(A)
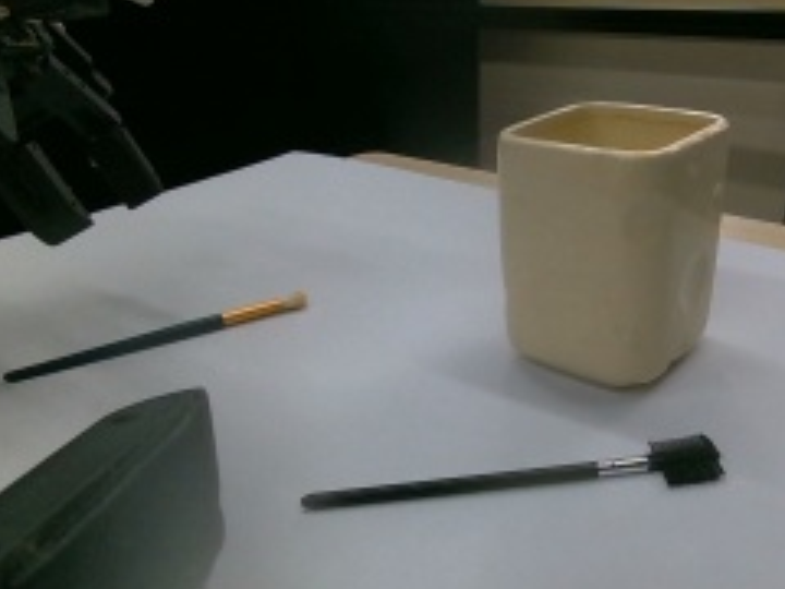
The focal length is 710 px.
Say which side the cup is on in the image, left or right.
right

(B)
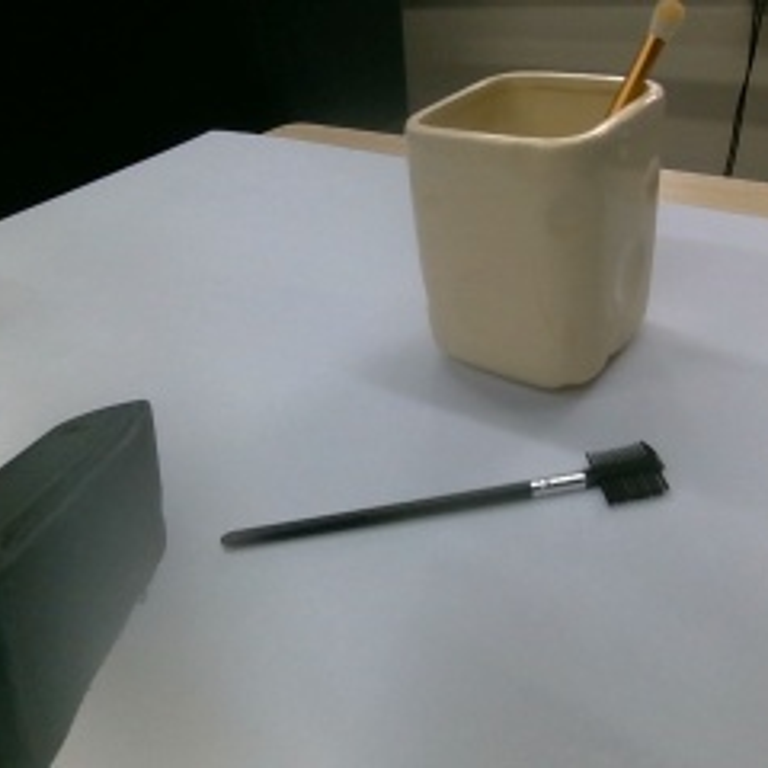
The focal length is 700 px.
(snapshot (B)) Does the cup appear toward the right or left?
right

